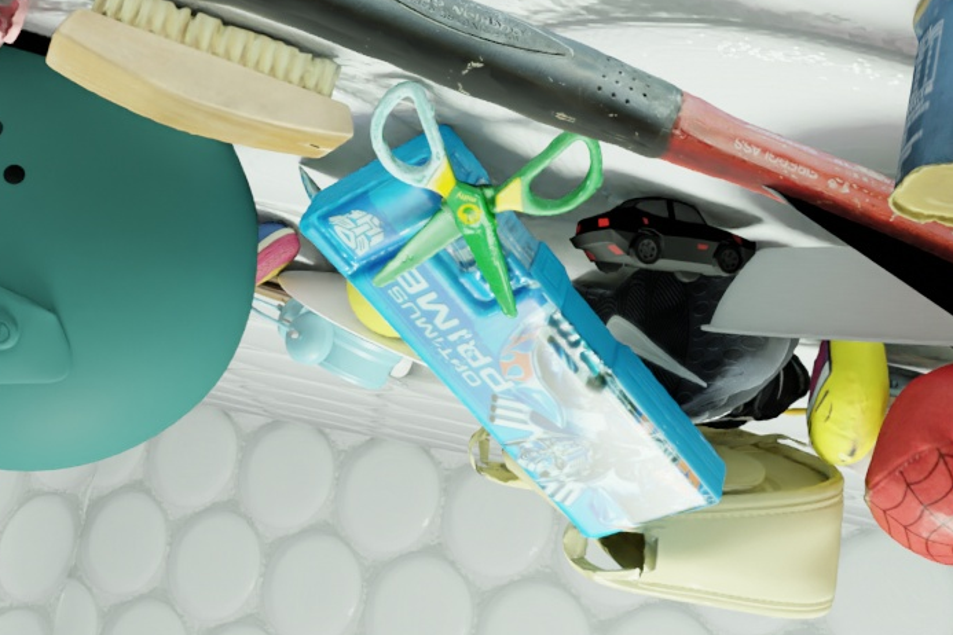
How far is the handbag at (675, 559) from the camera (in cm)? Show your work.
Opposite edges: (474, 469), (841, 524)
True size: about 23.9 cm
Apparent size = sqrt((841 - 474)^2 + (524 - 469)^2) = 371 px
Focal length: about 1260 px
Depth = focal length * true size / apparent size = 1260 * 23.9 / 371 = 81.2 cm
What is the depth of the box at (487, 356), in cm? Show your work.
Opposite edges: (358, 168), (678, 512)
True size: about 24.5 cm
Apparent size = sqrt((678 - 358)^2 + (512 - 168)^2) = 470 px
Depth = focal length * true size / apparent size = 1260 * 24.5 / 470 = 65.7 cm
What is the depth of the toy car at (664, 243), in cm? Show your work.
Opposite edges: (575, 229), (757, 247)
True size: about 8.8 cm
Apparent size = sqrt((757 - 575)^2 + (247 - 229)^2) = 183 px
Depth = focal length * true size / apparent size = 1260 * 8.8 / 183 = 60.6 cm
